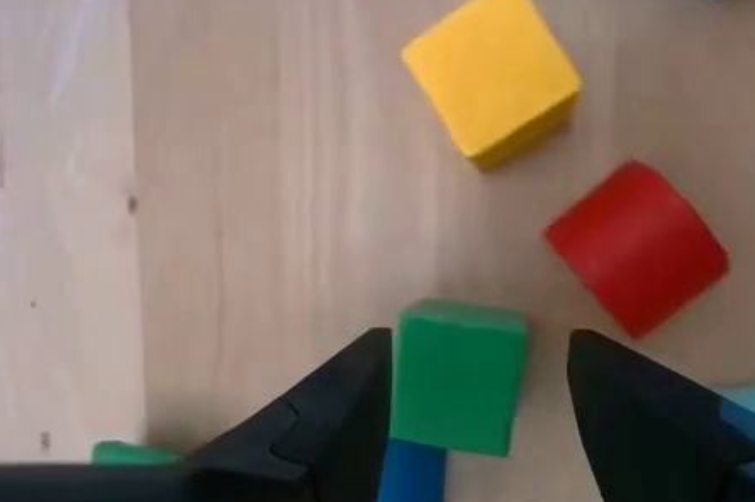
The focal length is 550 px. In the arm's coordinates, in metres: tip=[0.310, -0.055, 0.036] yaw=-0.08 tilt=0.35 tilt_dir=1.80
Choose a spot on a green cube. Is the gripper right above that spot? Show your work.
Green cube: pixel (458, 377)
Spot straight below the gripper: (481, 351)
Offset right in the picture ≈ -0.005 m
Offset up in the picture ≈ -0.006 m
Picture right, in the arm's axes = (cos(yaw), sin(yaw)) = (cos(-0.08), sin(-0.08)) = (0.997, -0.080)
Picture up, in the arm's axes = (-sin(yaw), cos(yaw)) = (0.080, 0.997)
Move = offset right * picture right + offset up * picture up = -0.005 * (0.997, -0.080) + (-0.006) * (0.080, 0.997) = (-0.005, -0.006) m
Target = tip + move = (0.310, -0.055) + (-0.005, -0.006) = (0.305, -0.061) m
Length of the move = sqrt((-0.005)^2 + (-0.006)^2) = 0.008 m
Lined up (within 0.02 m)? 0.008 < 0.02, so yes
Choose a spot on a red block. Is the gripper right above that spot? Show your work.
Red block: pixel (638, 248)
Spot straight below the gripper: (481, 351)
Offset right in the picture ≈ 0.036 m
Offset up in the picture ≈ 0.023 m
Picture right, in the arm's axes = (cos(yaw), sin(yaw)) = (cos(-0.08), sin(-0.08)) = (0.997, -0.080)
Picture up, in the arm's axes = (-sin(yaw), cos(yaw)) = (0.080, 0.997)
Move = offset right * picture right + offset up * picture up = 0.036 * (0.997, -0.080) + 0.023 * (0.080, 0.997) = (0.038, 0.020) m
Target = tip + move = (0.310, -0.055) + (0.038, 0.020) = (0.348, -0.035) m
Length of the move = sqrt(0.038^2 + 0.020^2) = 0.043 m
Lined up (within 0.02 m)? 0.043 >= 0.02, so no
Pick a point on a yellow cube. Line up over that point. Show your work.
Yellow cube: pixel (494, 72)
Spot straight below the gripper: (481, 351)
Offset right in the picture ≈ 0.003 m
Offset up in the picture ≈ 0.060 m
Picture right, in the arm's axes = (cos(yaw), sin(yaw)) = (cos(-0.08), sin(-0.08)) = (0.997, -0.080)
Picture up, in the arm's axes = (-sin(yaw), cos(yaw)) = (0.080, 0.997)
Move = offset right * picture right + offset up * picture up = 0.003 * (0.997, -0.080) + 0.060 * (0.080, 0.997) = (0.008, 0.060) m
Target = tip + move = (0.310, -0.055) + (0.008, 0.060) = (0.318, 0.005) m
Length of the move = sqrt(0.008^2 + 0.060^2) = 0.061 m
Already lined up (within 0.02 m)? 0.061 >= 0.02, so no
